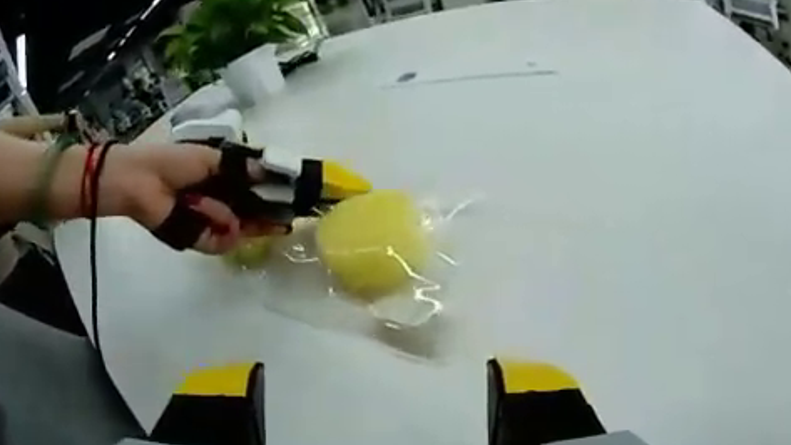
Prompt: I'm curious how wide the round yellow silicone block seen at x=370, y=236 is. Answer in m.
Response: About 0.073 metres, judging by the image.

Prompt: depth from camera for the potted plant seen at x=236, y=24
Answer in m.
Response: It's roughly 0.696 metres from the lens.

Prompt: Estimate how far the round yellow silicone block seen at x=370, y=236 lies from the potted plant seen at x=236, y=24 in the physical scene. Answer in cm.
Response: Approximately 71.8 centimetres.

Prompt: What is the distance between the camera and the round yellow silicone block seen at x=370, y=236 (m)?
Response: It's roughly 0.238 metres from the lens.

